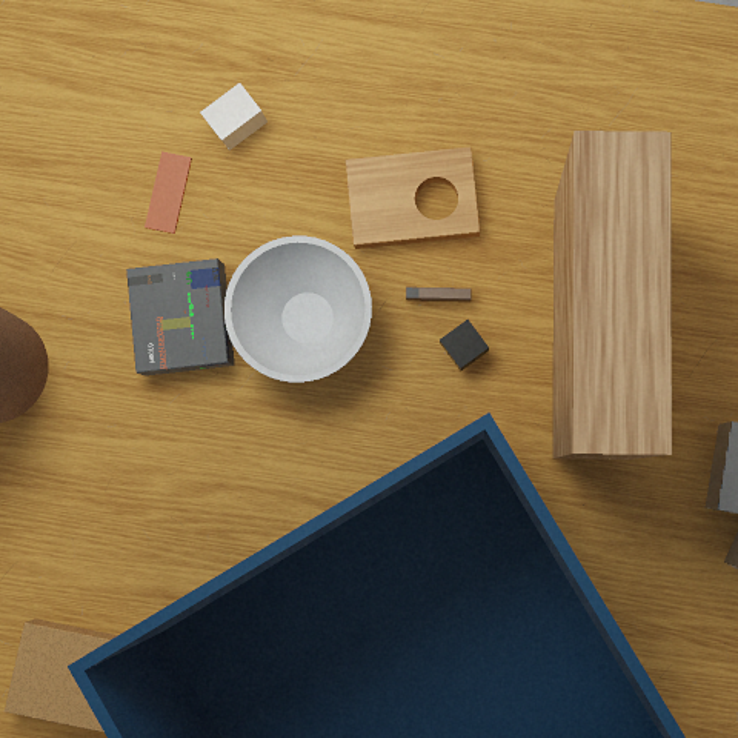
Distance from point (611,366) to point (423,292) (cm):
23.6
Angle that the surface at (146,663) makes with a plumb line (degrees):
0
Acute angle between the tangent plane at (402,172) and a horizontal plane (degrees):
0
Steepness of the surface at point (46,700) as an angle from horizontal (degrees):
0
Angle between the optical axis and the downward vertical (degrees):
7
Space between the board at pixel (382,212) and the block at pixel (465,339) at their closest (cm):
6.8
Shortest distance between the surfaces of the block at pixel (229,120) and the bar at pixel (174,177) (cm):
2.7
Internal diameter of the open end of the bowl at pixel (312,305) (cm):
10.0
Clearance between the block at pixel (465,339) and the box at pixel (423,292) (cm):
1.7
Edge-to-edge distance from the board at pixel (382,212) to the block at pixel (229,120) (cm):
7.3
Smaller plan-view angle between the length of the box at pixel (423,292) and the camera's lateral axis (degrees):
2
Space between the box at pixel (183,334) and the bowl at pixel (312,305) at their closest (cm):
1.8
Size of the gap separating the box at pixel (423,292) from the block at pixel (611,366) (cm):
6.5
